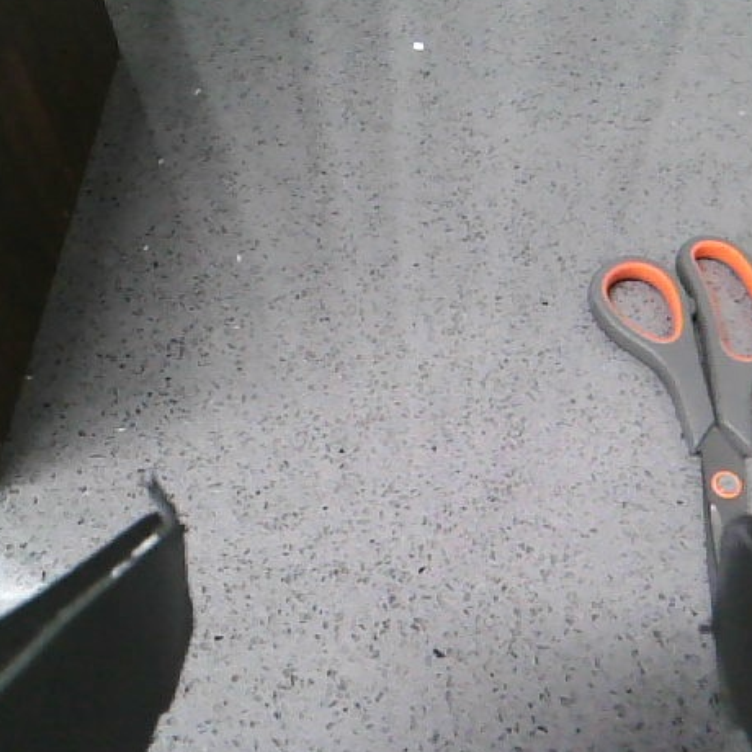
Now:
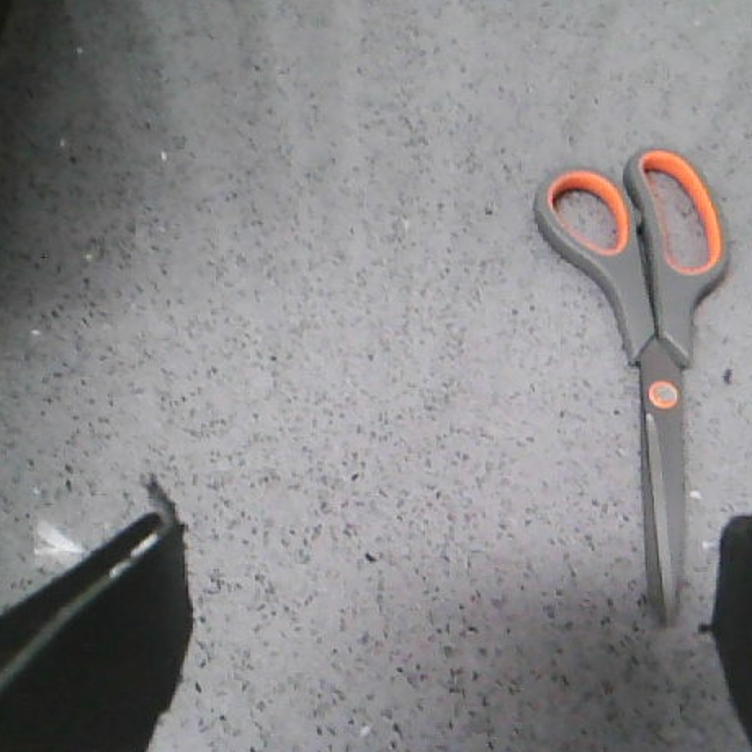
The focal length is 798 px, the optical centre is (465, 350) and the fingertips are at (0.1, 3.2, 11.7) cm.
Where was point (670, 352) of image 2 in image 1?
[731, 441]
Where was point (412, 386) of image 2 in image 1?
[475, 477]
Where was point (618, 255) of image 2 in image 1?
[674, 343]
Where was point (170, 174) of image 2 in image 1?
[245, 275]
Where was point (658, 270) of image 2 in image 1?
[714, 357]
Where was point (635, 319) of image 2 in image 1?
[693, 407]
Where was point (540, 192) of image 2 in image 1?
[594, 282]
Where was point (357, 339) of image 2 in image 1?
[420, 430]
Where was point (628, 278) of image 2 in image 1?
[685, 366]
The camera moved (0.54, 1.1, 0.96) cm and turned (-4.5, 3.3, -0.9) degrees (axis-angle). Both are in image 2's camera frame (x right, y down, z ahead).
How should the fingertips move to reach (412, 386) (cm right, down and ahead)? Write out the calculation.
Match in image 1: (475, 477)
Lens distortion: small
Corrected for the turn = (475, 477) rotated by (4.5, -3.3, 0.9) degrees = (428, 413)
Parallax in y = 413 - 386 = 27 px
Pixels from centre = 413 - 350 = 63 px
Depth = (focal length * move down - pixels from centre * move ahead) / parallax = (798 * 1.1 - 63 * 0.96) / 27 = (877.8 - 60.48) / 27 = 817.32 / 27 = 30.3 cm
Right of the camera = (x - centre x) * depth / focal length = (412 - 465) * 30.3 / 798 = -2.0 cm
Down from the camera = (y - centre y) * depth / focal length = (386 - 350) * 30.3 / 798 = 1.4 cm
From the fingertips = (right, down, depth) - fingertips = (-2.0, 1.4, 30.3) - (0.1, 3.2, 11.7) = (-2.1, -1.8, 18.6) cm
Would closing now pinch that exact spot? no
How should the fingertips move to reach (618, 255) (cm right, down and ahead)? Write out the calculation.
Match in image 1: (674, 343)
Lens distortion: small
Corrected for the turn = (674, 343) rotated by (4.5, -3.3, 0.9) degrees = (627, 284)
Parallax in y = 284 - 255 = 29 px
Pixels from centre = 284 - 350 = -66 px
Depth = (focal length * move down - pixels from centre * move ahead) / parallax = (798 * 1.1 - (-66) * 0.96) / 29 = (877.8 - (-63.36)) / 29 = 941.16 / 29 = 32.5 cm
Right of the camera = (x - centre x) * depth / focal length = (618 - 465) * 32.5 / 798 = 6.2 cm
Down from the camera = (y - centre y) * depth / focal length = (255 - 350) * 32.5 / 798 = -3.9 cm
From the fingertips = (right, down, depth) - fingertips = (6.2, -3.9, 32.5) - (0.1, 3.2, 11.7) = (6.1, -7.1, 20.8) cm
Would closing now pinch that exact spot? no
